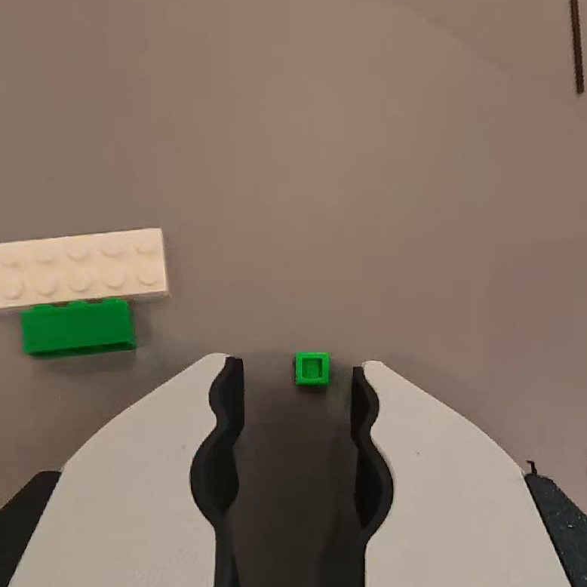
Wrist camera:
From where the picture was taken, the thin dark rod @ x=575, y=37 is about 21 centimetres away.
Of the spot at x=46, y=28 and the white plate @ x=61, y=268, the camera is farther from the spot at x=46, y=28.
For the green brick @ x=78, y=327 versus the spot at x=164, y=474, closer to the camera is the spot at x=164, y=474.
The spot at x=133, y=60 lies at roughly 17 centimetres from the camera.
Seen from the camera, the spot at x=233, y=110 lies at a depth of 17 centimetres.
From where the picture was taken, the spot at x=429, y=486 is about 9 centimetres away.
